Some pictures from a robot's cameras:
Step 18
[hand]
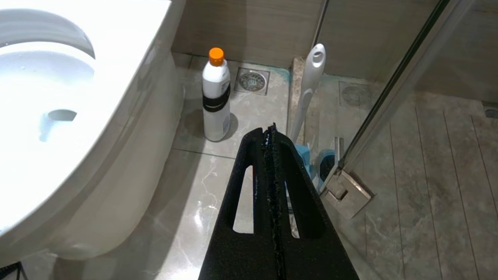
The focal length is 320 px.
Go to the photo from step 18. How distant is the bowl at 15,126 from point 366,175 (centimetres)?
about 57.4 centimeters
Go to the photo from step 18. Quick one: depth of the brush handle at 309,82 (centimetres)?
about 44.7 centimeters
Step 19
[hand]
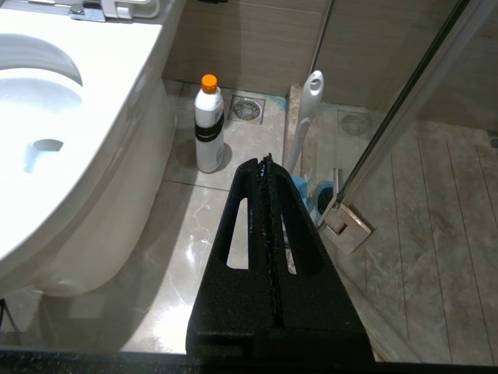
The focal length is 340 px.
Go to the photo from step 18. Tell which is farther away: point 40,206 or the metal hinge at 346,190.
the metal hinge at 346,190
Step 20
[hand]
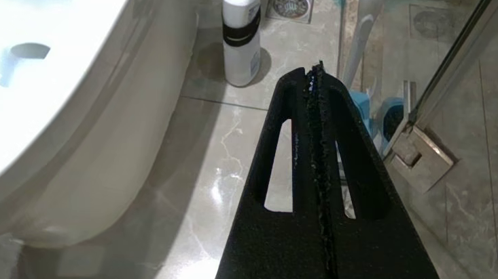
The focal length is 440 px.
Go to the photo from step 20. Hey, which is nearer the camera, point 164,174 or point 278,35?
point 164,174
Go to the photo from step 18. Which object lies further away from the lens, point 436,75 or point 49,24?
point 49,24
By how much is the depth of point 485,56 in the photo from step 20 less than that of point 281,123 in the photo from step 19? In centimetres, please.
59.9 centimeters
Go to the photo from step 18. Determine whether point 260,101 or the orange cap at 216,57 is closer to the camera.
the orange cap at 216,57
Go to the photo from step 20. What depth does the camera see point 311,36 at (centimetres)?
about 87.4 centimeters
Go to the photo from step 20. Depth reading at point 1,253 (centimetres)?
about 71.3 centimeters
